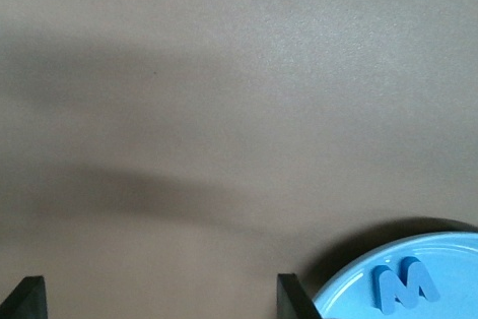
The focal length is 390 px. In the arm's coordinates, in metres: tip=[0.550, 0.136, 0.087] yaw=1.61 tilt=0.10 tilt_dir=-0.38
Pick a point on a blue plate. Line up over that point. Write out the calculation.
Blue plate: pixel (436, 288)
Spot straight below the gripper: (175, 200)
Offset right in the image ≈ 0.172 m
Offset up in the image ≈ -0.060 m
Image right, in the arm's axes = (cos(yaw), sin(yaw)) = (cos(1.61), sin(1.61)) = (-0.039, 0.999)
Image up, in the arm's axes = (-sin(yaw), cos(yaw)) = (-0.999, -0.039)
Move = offset right × image right + offset up × image up = 0.172 × (-0.039, 0.999) + (-0.060) × (-0.999, -0.039) = (0.053, 0.174) m
New position = tip + move = (0.550, 0.136) + (0.053, 0.174) = (0.603, 0.310) m
Length of the move = √(0.053² + 0.174²) = 0.182 m
Already lined up (within 0.02 m)? 0.182 ≥ 0.02, so no
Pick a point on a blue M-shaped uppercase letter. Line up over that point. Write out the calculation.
Blue M-shaped uppercase letter: pixel (416, 282)
Spot straight below the gripper: (175, 200)
Offset right in the image ≈ 0.154 m
Offset up in the image ≈ -0.052 m
Image right, in the arm's axes = (cos(yaw), sin(yaw)) = (cos(1.61), sin(1.61)) = (-0.039, 0.999)
Image up, in the arm's axes = (-sin(yaw), cos(yaw)) = (-0.999, -0.039)
Move = offset right × image right + offset up × image up = 0.154 × (-0.039, 0.999) + (-0.052) × (-0.999, -0.039) = (0.046, 0.156) m
New position = tip + move = (0.550, 0.136) + (0.046, 0.156) = (0.596, 0.292) m
Length of the move = √(0.046² + 0.156²) = 0.163 m
Already lined up (within 0.02 m)? 0.163 ≥ 0.02, so no
